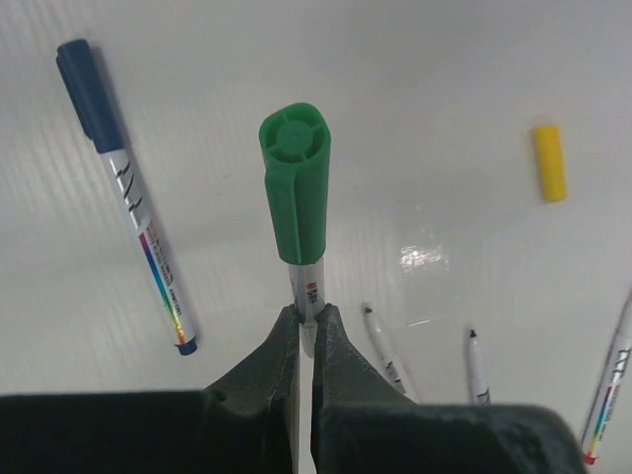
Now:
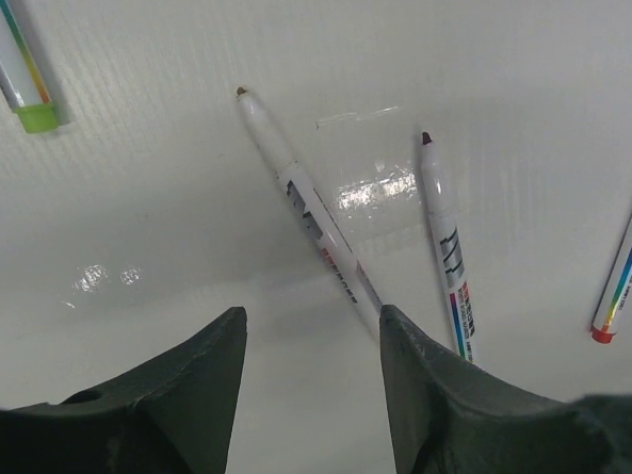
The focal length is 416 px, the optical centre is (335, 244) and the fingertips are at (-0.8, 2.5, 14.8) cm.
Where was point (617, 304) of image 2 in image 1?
[597, 436]
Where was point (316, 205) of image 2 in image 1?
[403, 374]
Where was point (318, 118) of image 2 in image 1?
[409, 324]
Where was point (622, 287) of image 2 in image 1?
[600, 424]
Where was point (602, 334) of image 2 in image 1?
[588, 458]
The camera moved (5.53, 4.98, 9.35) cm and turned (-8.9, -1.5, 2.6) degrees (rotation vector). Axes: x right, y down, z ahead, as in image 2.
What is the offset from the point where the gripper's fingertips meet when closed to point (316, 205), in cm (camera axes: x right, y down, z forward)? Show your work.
In image 1: (403, 374)
Lens distortion: small
Without the rotation = (403, 374) rotated by (8.9, 1.5, -2.6) degrees = (416, 303)
Shift in x = 416 - 316 = 100 px
Pixels from centre = 416 - 335 = 81 px
Depth = (focal length · move right - pixels from centre · move ahead) / shift = (416 · 5.53 - 81 · 9.35) / 100 = (2300.48 - 757.35) / 100 = 1543.13 / 100 = 15.4 cm
Right of the camera = (x - centre x) · depth / focal length = (316 - 335) · 15.4 / 416 = -0.7 cm
Down from the camera = (y - centre y) · depth / focal length = (205 - 244) · 15.4 / 416 = -1.4 cm
From the fingertips = (right, down, depth) - fingertips = (-0.7, -1.4, 15.4) - (-0.8, 2.5, 14.8) = (0.1, -3.9, 0.6) cm
Would the fingertips close on that exact spot? no
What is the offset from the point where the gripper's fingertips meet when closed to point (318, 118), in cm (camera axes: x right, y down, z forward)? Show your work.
In image 1: (409, 324)
Lens distortion: small
Without the rotation = (409, 324) rotated by (8.9, 1.5, -2.6) degrees = (421, 255)
Shift in y = 255 - 118 = 137 px
Pixels from centre = 255 - 244 = 11 px
Depth = (focal length · move down - pixels from centre · move ahead) / shift = (416 · 4.98 - 11 · 9.35) / 137 = (2071.68 - 102.85) / 137 = 1968.83 / 137 = 14.4 cm
Right of the camera = (x - centre x) · depth / focal length = (318 - 335) · 14.4 / 416 = -0.6 cm
Down from the camera = (y - centre y) · depth / focal length = (118 - 244) · 14.4 / 416 = -4.4 cm
From the fingertips = (right, down, depth) - fingertips = (-0.6, -4.4, 14.4) - (-0.8, 2.5, 14.8) = (0.2, -6.9, -0.4) cm
Would the fingertips close on that exact spot? no
